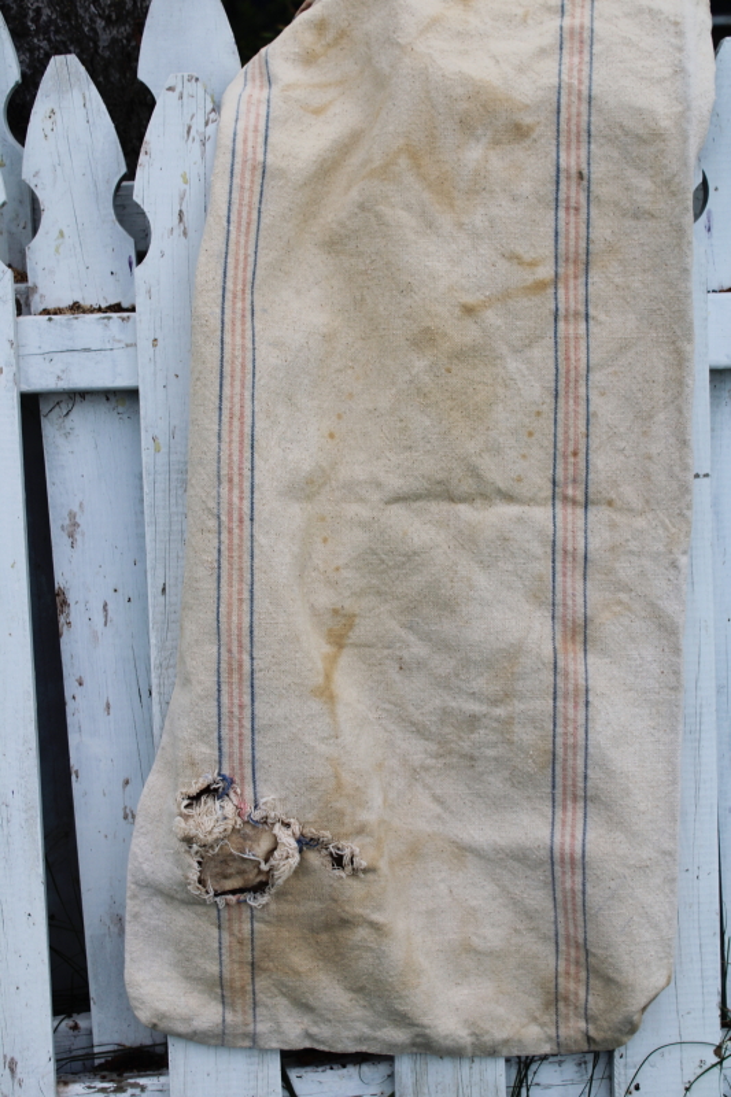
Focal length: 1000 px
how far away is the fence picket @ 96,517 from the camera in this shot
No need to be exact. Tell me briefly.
86 cm.
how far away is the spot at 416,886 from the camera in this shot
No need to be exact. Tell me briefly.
82 cm.
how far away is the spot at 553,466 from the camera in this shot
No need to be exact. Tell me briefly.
80 cm.
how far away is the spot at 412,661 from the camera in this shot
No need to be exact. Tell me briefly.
81 cm.
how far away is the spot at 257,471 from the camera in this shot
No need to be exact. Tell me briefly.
78 cm.
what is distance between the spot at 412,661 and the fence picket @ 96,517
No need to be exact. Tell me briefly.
Around 30 cm.
